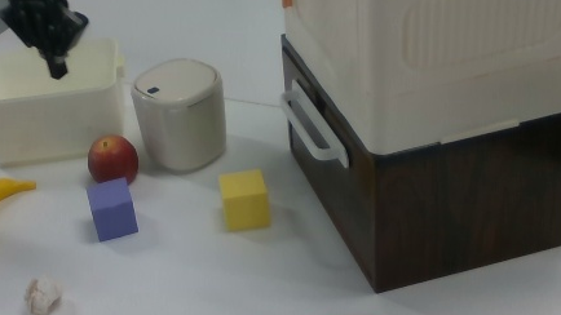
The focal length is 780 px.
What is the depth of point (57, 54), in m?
0.983
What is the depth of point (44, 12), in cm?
93.9
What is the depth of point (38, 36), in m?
0.971
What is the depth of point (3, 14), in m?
0.980
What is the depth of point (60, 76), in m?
1.007
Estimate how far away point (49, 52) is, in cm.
97.9
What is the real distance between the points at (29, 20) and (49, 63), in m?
0.067
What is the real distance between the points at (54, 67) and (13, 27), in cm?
7.1
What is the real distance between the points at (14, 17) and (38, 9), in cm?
5.3
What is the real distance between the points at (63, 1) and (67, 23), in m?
0.026
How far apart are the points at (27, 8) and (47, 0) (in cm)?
3.9
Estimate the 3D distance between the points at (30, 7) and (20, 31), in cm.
5.0
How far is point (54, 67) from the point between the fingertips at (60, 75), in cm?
2.4
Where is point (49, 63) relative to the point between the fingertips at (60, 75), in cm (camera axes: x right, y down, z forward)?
-0.9, -1.3, -2.1
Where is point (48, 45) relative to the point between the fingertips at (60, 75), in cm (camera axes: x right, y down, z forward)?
-0.6, -3.3, -4.4
